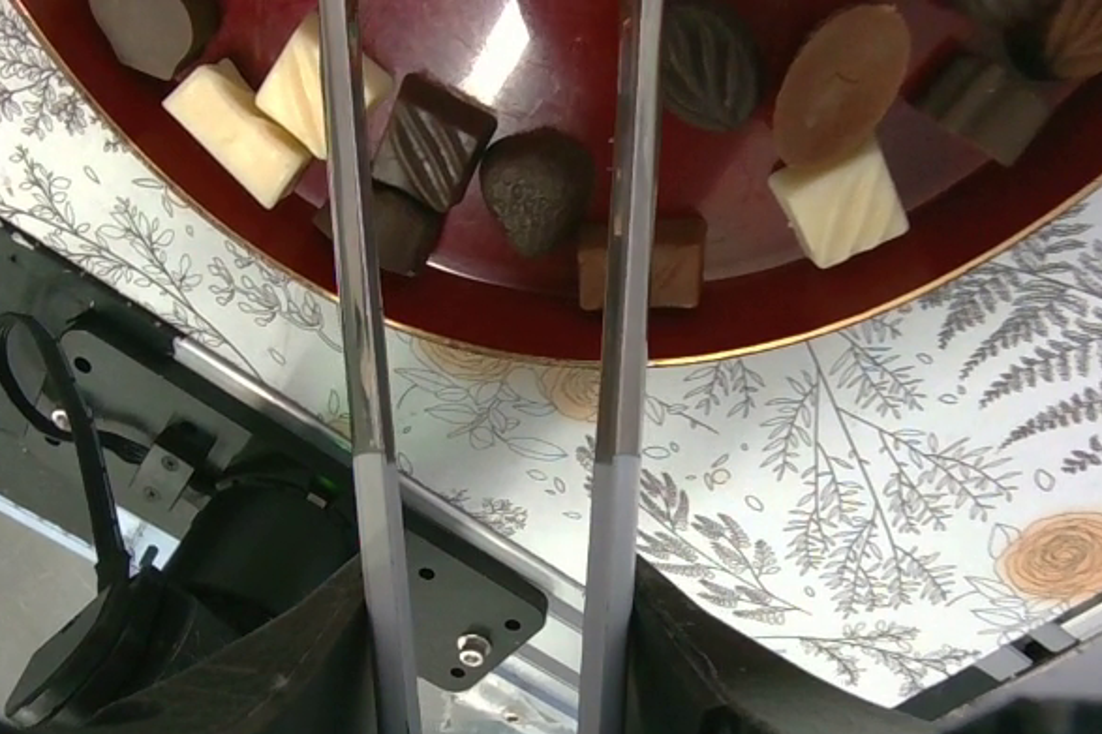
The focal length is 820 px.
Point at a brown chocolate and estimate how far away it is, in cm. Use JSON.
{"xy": [847, 66], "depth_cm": 18.0}
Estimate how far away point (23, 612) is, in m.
0.370
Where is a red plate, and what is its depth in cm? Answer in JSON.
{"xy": [522, 51], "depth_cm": 20.4}
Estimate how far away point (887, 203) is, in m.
0.197
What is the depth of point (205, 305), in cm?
26.5
